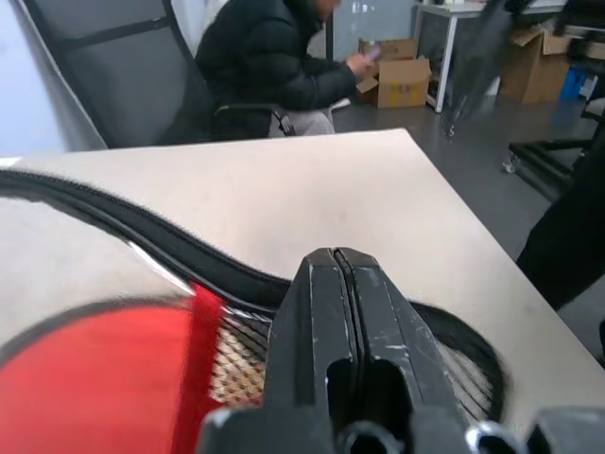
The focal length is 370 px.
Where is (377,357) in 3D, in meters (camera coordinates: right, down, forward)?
(0.012, 0.021, 0.062)

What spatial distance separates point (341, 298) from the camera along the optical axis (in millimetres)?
72

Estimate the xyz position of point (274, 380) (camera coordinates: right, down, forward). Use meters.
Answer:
(-0.005, 0.025, 0.061)

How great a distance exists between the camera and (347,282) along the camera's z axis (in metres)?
0.08

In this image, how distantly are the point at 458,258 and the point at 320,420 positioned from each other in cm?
31.2

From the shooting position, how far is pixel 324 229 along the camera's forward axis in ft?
1.26

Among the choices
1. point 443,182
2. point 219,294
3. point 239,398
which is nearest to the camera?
point 219,294

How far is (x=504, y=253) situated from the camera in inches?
13.08

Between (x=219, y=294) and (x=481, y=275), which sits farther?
(x=481, y=275)

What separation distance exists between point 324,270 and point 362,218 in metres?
0.32

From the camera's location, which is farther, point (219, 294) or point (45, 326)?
point (45, 326)

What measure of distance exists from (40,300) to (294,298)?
13.04 inches

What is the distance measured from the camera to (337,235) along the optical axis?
0.37 metres

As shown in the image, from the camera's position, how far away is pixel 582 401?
0.22m

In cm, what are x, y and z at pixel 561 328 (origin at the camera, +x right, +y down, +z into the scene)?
(18.2, 7.0, 26.2)

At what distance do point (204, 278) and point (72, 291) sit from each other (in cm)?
27.2

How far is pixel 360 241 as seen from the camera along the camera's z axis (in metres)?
0.36

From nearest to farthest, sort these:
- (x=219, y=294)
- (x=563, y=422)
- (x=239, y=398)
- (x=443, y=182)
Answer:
(x=563, y=422) → (x=219, y=294) → (x=239, y=398) → (x=443, y=182)

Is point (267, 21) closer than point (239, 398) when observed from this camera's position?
No

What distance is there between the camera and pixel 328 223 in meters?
0.39

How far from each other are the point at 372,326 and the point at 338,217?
0.34 m

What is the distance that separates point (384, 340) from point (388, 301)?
0.033 feet

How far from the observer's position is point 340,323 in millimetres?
66
